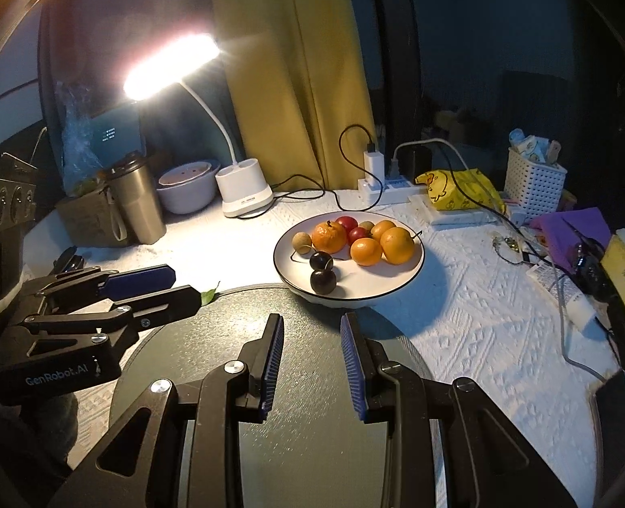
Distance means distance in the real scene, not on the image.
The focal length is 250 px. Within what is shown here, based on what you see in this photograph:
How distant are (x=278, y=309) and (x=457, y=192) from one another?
0.304m

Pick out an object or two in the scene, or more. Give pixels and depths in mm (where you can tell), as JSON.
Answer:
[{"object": "lit desk lamp", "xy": [245, 193], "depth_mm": 471}, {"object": "bowl", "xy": [186, 187], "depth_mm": 414}, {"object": "white plate", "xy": [400, 282]}, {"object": "metal tumbler", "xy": [135, 197], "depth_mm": 343}, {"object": "power strip", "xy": [394, 192], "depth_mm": 415}]

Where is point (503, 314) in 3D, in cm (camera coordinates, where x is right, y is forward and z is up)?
(20.9, 20.8, -6.6)

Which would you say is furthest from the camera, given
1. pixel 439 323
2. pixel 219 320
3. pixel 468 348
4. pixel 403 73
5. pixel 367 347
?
pixel 403 73

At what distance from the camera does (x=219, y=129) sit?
1.351 feet

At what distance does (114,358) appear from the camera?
0.073m

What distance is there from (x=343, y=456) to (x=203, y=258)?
1.048ft

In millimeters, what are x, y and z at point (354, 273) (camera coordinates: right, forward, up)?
(48, 287, -23)

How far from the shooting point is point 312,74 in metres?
0.345

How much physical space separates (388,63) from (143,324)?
52.7 cm

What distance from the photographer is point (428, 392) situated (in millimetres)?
66

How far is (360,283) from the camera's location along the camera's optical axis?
0.272m

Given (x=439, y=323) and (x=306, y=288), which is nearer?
(x=439, y=323)

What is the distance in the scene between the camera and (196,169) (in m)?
0.504

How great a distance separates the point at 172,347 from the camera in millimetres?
228

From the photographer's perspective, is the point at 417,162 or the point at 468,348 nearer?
the point at 468,348

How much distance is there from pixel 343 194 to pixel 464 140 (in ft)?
1.058

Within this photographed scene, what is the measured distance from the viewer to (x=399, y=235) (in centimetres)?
26.9
